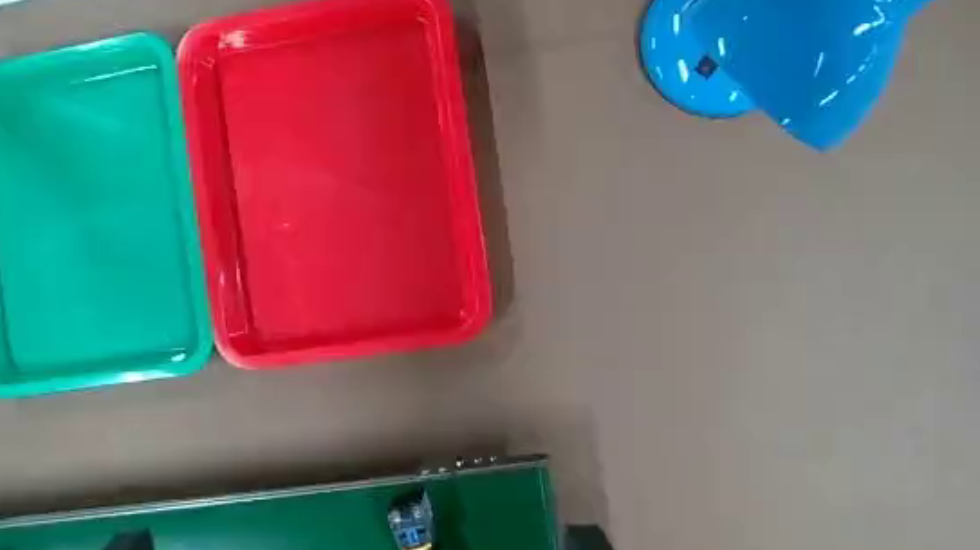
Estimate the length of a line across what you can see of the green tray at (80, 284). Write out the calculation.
Physical size ≈ 32.6 cm
Opposite edges: (48, 53), (93, 384)
Size in pixels = √((93 − 48)² + (384 − 53)²) = 334 px
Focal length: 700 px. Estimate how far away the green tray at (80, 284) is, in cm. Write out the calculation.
Depth = focal length × physical size ÷ size in pixels = 700 × 32.6 ÷ 334 = 68.3 cm
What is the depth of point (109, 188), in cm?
70.3
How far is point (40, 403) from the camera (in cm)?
72.0
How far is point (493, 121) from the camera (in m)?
0.653
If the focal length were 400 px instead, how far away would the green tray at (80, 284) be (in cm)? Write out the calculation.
Depth = focal length × physical size ÷ size in pixels = 400 × 32.6 ÷ 334 = 39.0 cm
